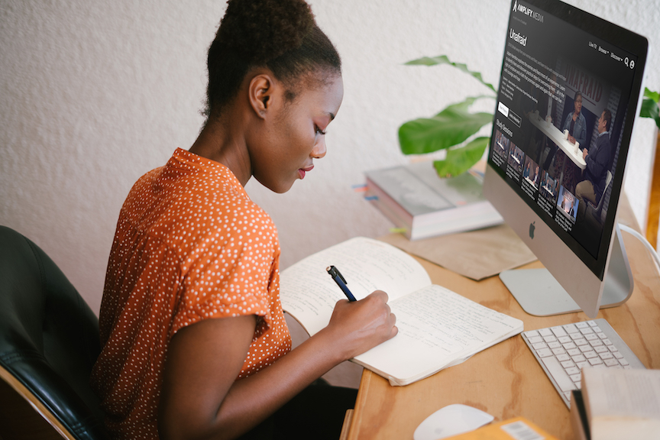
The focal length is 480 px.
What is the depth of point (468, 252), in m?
1.029
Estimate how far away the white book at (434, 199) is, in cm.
112.1
